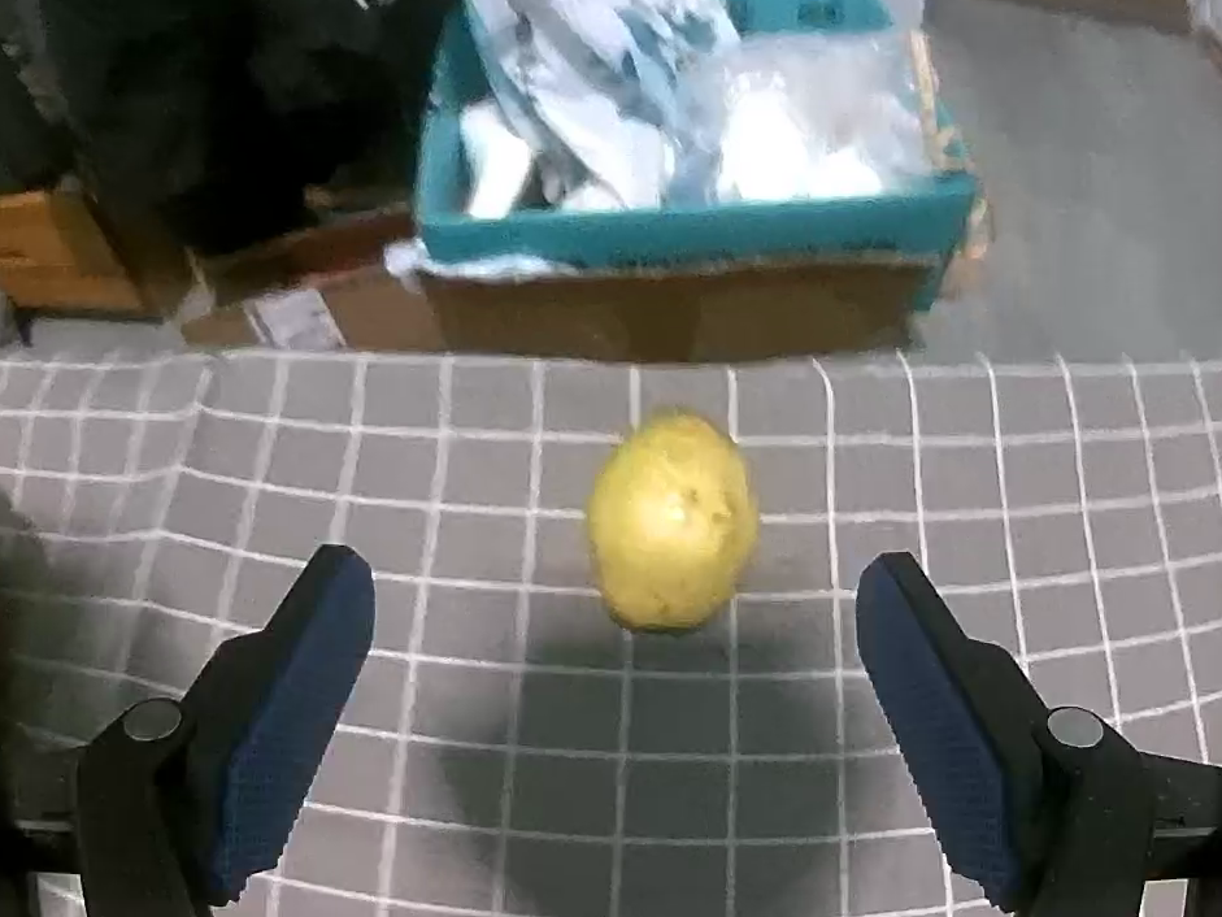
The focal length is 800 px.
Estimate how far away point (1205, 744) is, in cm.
23.4
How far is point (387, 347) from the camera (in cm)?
73.7
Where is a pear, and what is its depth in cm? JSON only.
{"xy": [674, 520], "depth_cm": 25.9}
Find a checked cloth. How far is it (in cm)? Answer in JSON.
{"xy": [1103, 507], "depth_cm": 30.4}
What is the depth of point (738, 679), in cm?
28.3
